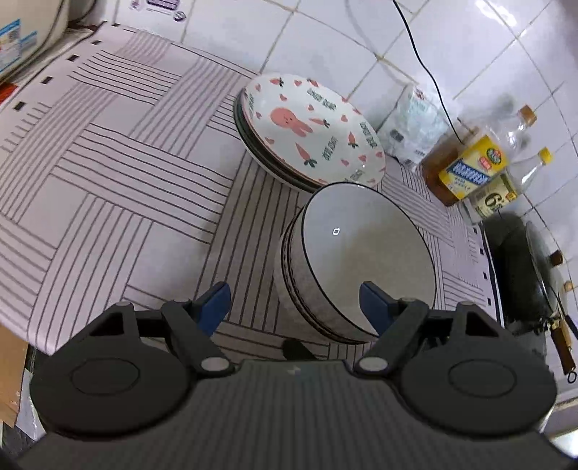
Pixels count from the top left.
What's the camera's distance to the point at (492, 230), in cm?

61 cm.

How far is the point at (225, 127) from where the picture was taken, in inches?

12 in.

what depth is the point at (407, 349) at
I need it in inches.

3 in.

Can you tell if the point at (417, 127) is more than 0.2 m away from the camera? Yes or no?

Yes.

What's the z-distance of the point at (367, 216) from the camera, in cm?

20 cm.

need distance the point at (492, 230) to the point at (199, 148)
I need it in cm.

76 cm.

